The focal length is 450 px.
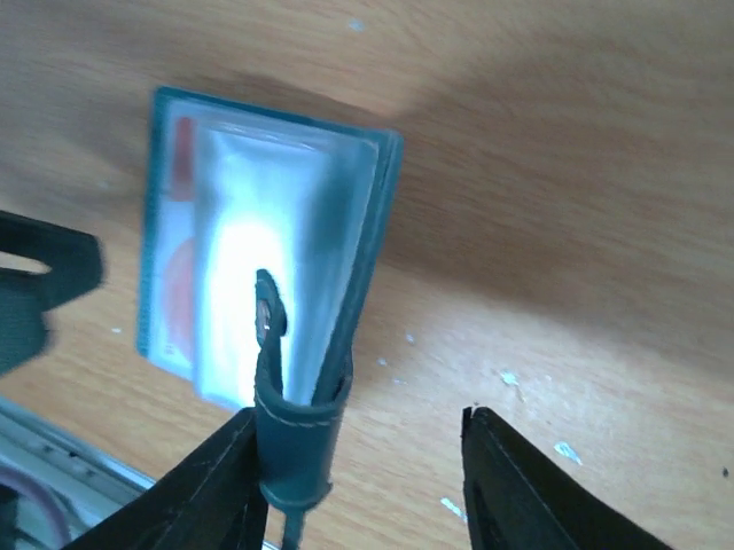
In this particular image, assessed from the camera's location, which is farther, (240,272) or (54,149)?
(54,149)

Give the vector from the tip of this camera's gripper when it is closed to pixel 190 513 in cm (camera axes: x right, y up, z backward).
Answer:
(-2.3, 0.2, 3.6)

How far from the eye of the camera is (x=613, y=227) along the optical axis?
0.124 m

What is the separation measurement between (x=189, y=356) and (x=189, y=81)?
100 millimetres

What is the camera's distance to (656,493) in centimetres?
13.7

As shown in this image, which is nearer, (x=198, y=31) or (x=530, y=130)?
(x=530, y=130)

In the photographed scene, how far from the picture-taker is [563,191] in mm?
126

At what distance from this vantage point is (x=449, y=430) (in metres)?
0.154

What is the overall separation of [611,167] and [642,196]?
0.011 m

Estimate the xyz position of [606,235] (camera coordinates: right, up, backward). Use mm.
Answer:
(68, 10, -126)

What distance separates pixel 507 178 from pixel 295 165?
61 millimetres

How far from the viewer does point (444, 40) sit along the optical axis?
127mm

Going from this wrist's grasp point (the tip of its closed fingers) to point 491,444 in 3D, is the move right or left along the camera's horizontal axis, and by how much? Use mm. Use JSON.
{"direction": "right", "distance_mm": 22}

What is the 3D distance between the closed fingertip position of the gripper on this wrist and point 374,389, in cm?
6.4

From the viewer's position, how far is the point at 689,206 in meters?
0.118

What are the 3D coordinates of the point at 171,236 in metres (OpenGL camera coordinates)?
(-0.069, 0.013, -0.162)

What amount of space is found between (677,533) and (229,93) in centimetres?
20.0

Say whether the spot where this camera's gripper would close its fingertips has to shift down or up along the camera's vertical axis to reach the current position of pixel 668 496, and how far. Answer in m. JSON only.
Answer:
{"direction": "down", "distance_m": 0.035}

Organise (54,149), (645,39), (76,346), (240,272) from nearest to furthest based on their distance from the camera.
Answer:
1. (645,39)
2. (240,272)
3. (54,149)
4. (76,346)

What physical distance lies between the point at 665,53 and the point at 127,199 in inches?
7.10

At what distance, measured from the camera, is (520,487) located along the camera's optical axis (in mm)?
66

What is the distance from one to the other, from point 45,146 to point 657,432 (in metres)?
0.243

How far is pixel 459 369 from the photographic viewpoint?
14.8 centimetres

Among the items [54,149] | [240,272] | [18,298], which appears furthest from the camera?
[54,149]

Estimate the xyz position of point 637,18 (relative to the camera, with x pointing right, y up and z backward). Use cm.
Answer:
(6.9, 6.4, -11.2)

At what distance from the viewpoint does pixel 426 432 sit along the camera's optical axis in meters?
0.156

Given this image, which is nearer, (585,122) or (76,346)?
(585,122)
